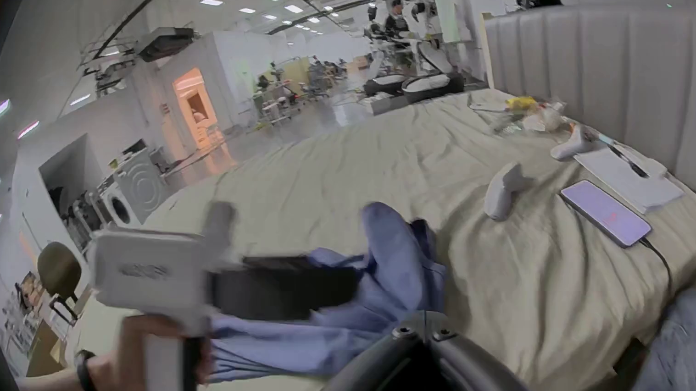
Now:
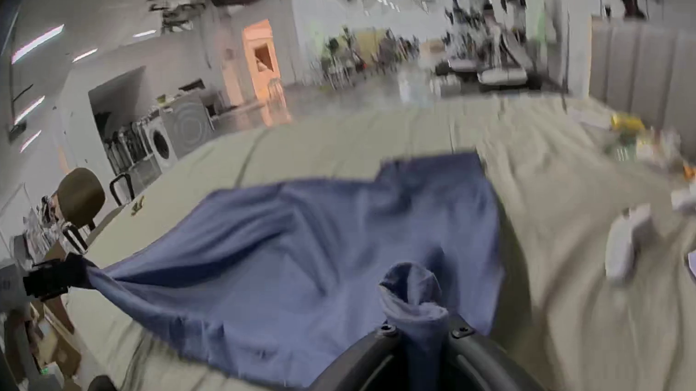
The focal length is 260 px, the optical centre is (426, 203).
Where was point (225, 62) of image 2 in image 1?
[162, 116]
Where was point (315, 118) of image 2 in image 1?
[261, 157]
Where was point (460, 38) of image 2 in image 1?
[382, 54]
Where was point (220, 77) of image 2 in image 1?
[160, 133]
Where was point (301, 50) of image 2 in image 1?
[232, 92]
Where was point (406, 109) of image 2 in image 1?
[340, 131]
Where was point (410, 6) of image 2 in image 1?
[331, 29]
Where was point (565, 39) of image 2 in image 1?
[478, 36]
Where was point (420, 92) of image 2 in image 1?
[355, 113]
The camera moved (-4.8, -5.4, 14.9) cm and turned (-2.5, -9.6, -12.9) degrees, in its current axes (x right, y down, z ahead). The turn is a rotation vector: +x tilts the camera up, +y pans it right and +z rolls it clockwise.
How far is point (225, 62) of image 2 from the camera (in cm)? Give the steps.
Same point in image 1: (162, 116)
Lens distortion: too large to triangulate
Depth ≈ 515.5 cm
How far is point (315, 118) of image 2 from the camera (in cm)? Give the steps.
Same point in image 1: (261, 157)
Lens distortion: too large to triangulate
Depth ≈ 99.2 cm
